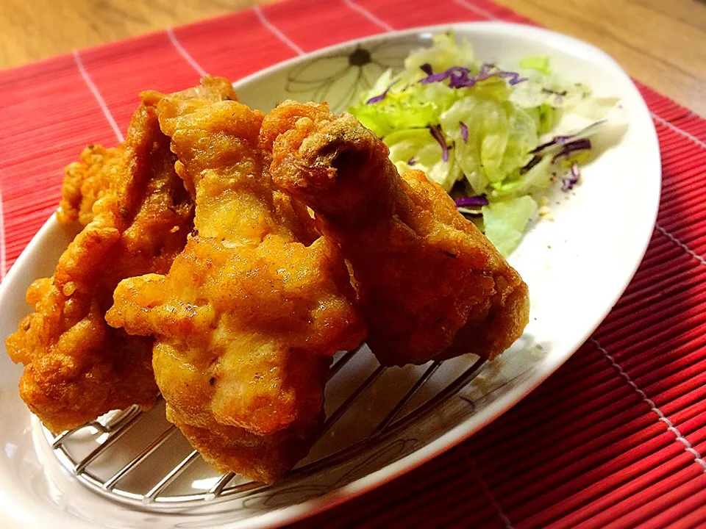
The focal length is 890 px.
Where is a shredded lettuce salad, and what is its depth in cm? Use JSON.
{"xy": [487, 130], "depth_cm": 35.3}
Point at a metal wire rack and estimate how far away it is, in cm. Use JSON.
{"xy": [226, 482], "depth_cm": 24.1}
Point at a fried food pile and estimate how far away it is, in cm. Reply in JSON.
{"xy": [248, 275], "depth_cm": 22.3}
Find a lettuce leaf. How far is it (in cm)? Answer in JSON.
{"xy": [507, 222], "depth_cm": 32.3}
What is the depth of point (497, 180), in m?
0.35
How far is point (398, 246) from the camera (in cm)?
22.8
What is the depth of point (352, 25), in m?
0.48
